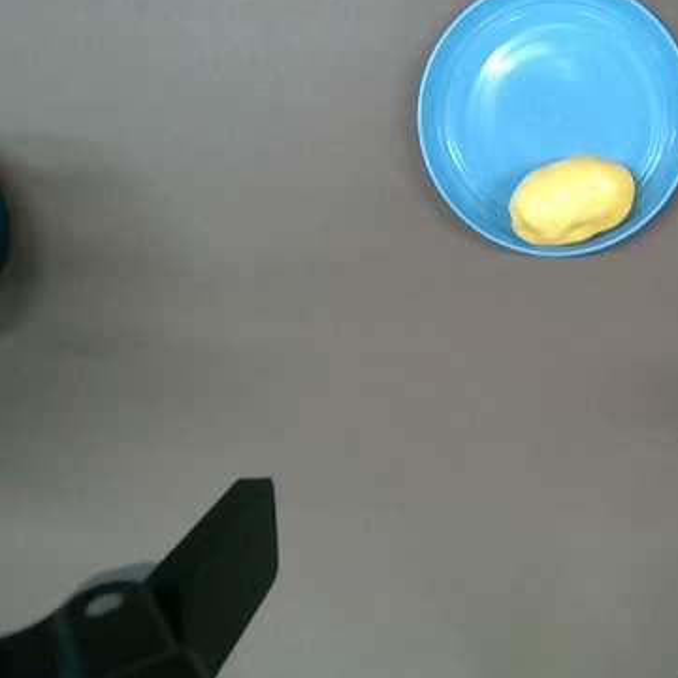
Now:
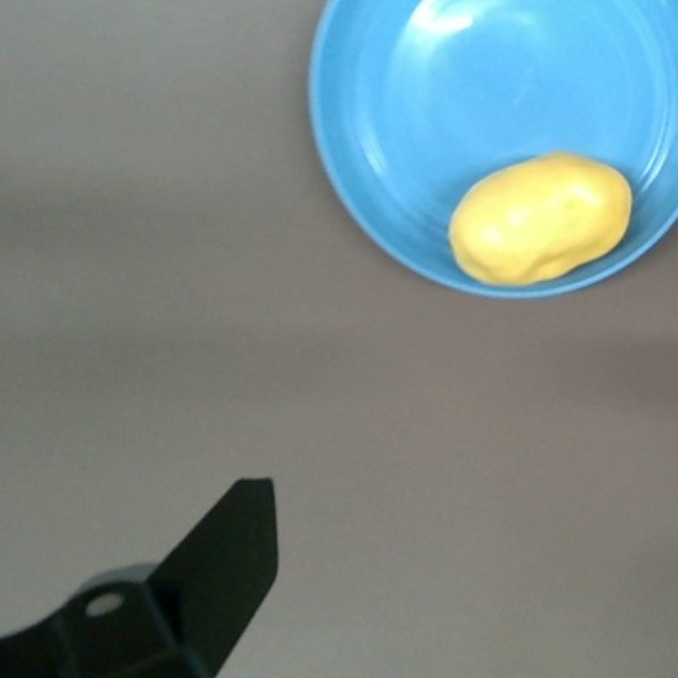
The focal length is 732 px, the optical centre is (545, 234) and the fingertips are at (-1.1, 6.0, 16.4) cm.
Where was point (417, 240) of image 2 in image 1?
[483, 214]
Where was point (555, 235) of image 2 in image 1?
[582, 208]
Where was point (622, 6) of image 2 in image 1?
[630, 57]
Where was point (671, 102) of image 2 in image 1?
[663, 121]
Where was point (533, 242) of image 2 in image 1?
[568, 212]
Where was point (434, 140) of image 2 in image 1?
[497, 145]
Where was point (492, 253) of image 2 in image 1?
[539, 219]
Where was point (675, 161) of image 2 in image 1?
[665, 161]
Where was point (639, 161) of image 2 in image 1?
[640, 162]
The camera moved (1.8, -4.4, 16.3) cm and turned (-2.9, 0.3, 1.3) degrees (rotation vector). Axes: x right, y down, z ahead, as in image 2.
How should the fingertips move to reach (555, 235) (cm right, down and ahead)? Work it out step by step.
In image 1: (582, 208)
Lens distortion: small
With the camera's turn undone = (582, 208) rotated by (2.9, -0.3, -1.3) degrees = (577, 170)
Parallax in y = 170 - 235 = -65 px
Pixels from centre = 170 - 234 = -64 px
Depth = (focal length * move down - pixels from centre * move ahead) / parallax = (732 * (-4.4) - (-64) * 16.3) / (-65) = (-3220.8 - (-1043.2)) / (-65) = -2177.6 / (-65) = 33.5 cm
Right of the camera = (x - centre x) * depth / focal length = (555 - 545) * 33.5 / 732 = 0.5 cm
Down from the camera = (y - centre y) * depth / focal length = (235 - 234) * 33.5 / 732 = 0.0 cm
Offset = (right, down, depth) - fingertips = (0.5, 0.0, 33.5) - (-1.1, 6.0, 16.4) = (1.6, -6.0, 17.1) cm
Between the fingers? no
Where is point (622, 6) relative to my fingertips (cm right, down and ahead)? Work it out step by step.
In image 1: (630, 57)
Lens distortion: small, but the shift is too small to rely on once the turn is undone
Depth by eye: about 36.2 cm
Right of the camera = (x - centre x) * depth / focal length = (622 - 545) * 36.2 / 732 = 3.8 cm
Down from the camera = (y - centre y) * depth / focal length = (6 - 234) * 36.2 / 732 = -11.3 cm
Offset = (right, down, depth) - fingertips = (3.8, -11.3, 36.2) - (-1.1, 6.0, 16.4) = (4.9, -17.3, 19.8) cm
Between the fingers? no
